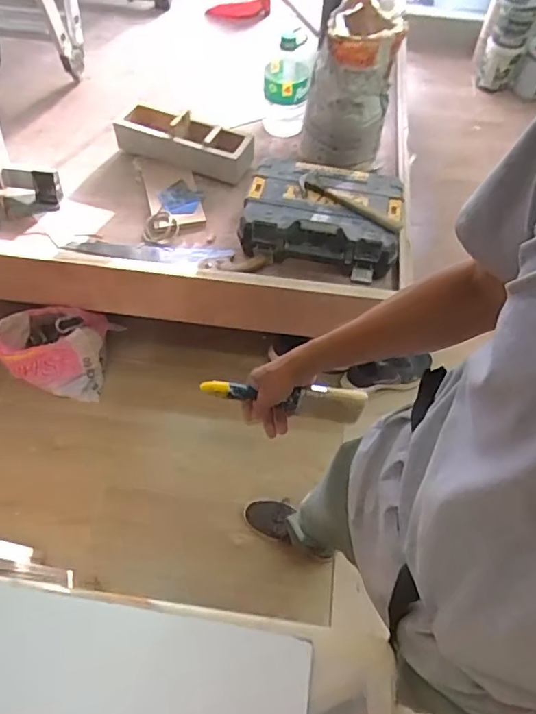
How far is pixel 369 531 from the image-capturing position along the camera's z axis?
0.55 m

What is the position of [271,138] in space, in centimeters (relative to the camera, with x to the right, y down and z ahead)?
(1.1, -66.1, 155.9)

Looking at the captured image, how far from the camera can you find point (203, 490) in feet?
4.56

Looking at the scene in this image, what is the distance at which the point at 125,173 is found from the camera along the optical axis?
146.7cm

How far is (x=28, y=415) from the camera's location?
4.854ft

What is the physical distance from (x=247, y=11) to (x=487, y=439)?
5.745 ft

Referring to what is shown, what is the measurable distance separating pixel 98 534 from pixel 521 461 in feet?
4.07

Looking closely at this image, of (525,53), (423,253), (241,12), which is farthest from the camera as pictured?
(525,53)

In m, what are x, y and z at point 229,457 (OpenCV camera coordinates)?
(-0.105, 0.277, 1.424)

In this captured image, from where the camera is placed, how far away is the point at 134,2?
1.58 m

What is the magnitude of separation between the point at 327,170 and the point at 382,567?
1.12 metres

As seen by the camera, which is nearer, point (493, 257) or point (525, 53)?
point (493, 257)

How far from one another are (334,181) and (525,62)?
4.914 feet

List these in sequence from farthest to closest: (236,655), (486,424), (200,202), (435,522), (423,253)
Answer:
(423,253), (200,202), (236,655), (435,522), (486,424)

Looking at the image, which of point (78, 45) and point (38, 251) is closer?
point (38, 251)

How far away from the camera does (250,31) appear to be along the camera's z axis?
5.750 ft

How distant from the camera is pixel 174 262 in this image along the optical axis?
133.8cm

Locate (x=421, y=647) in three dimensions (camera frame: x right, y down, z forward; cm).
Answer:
(13.9, 26.4, 46.9)

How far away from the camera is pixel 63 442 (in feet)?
4.76

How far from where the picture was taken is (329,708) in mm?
499

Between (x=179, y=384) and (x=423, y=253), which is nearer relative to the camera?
(x=179, y=384)

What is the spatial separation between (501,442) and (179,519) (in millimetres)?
1177

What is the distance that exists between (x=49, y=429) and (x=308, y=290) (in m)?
0.83
